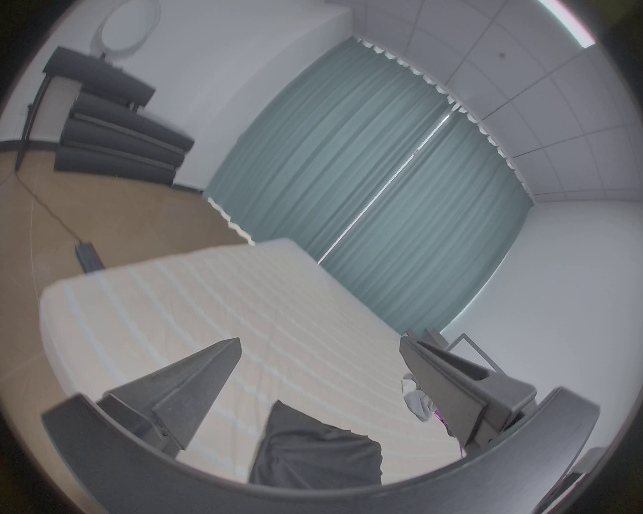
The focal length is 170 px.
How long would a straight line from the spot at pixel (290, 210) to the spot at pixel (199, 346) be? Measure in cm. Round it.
164 centimetres
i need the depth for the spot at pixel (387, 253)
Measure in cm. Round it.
171 centimetres
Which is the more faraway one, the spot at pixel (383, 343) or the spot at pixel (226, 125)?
the spot at pixel (226, 125)
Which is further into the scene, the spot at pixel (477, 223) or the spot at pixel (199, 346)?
the spot at pixel (477, 223)
